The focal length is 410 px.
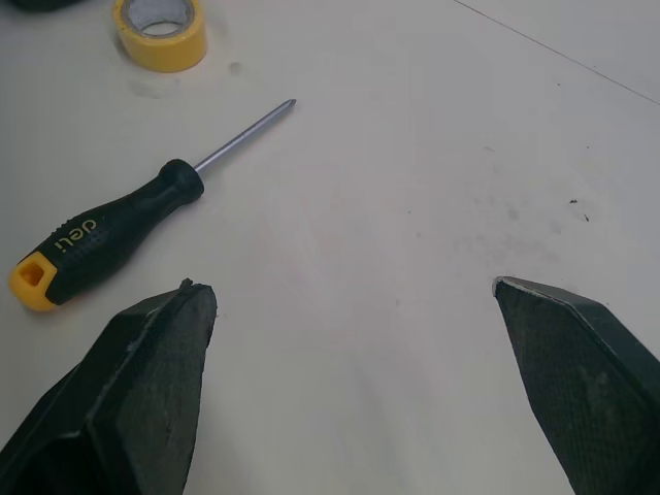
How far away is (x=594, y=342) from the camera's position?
6.4cm

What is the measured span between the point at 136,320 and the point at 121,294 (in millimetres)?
112

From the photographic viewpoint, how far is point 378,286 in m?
0.183

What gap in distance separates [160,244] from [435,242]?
0.128 meters

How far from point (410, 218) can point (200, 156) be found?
0.108 meters

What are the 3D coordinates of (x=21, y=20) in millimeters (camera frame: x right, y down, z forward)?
(-166, -122, 214)

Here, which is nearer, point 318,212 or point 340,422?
point 340,422

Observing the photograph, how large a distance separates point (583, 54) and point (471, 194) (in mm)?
154

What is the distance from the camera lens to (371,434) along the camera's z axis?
0.156m

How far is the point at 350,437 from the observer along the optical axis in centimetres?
15.5

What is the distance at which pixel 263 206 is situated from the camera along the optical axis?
0.192m

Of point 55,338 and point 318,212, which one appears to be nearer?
point 55,338

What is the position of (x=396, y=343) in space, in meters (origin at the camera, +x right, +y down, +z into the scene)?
(0.027, 0.040, 0.172)

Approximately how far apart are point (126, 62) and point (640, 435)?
0.834 ft

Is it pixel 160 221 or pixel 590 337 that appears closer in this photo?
pixel 590 337

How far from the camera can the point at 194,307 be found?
0.088 m

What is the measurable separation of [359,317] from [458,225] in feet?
0.236

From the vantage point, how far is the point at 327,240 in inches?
7.44

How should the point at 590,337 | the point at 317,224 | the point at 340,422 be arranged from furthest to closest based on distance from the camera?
1. the point at 317,224
2. the point at 340,422
3. the point at 590,337

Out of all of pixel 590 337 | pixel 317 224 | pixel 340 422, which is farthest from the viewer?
pixel 317 224

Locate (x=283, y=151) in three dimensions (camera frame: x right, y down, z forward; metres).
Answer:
(-0.025, -0.050, 0.206)

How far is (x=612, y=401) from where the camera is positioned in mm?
60

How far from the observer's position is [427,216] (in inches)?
7.99
